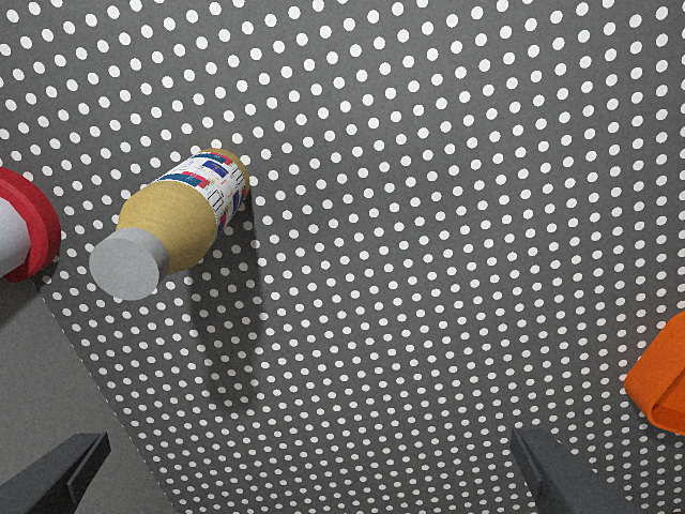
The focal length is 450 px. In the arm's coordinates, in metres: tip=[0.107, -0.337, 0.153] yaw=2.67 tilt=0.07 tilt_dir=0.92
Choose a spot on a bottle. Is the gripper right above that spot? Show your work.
Bottle: pixel (170, 224)
Going straight down, the gripper lands at: (336, 186)
Offset right in the picture ≈ -0.075 m
Offset up in the picture ≈ 0.017 m (measured in the arm's xy plane; from this camera angle, the point appears below the landing spot)
Picture right, in the arm's axes = (cos(yaw), sin(yaw)) = (cos(2.67), sin(2.67)) = (-0.891, 0.454)
Picture up, in the arm's axes = (-sin(yaw), cos(yaw)) = (-0.454, -0.891)
Move = offset right × picture right + offset up × picture up = -0.075 × (-0.891, 0.454) + 0.017 × (-0.454, -0.891) = (0.059, -0.049) m
Target = tip + move = (0.107, -0.337) + (0.059, -0.049) = (0.166, -0.386) m
Distance to move = √(0.059² + (-0.049)²) = 0.077 m
Lined up (within 0.02 m)? 0.077 ≥ 0.02, so no
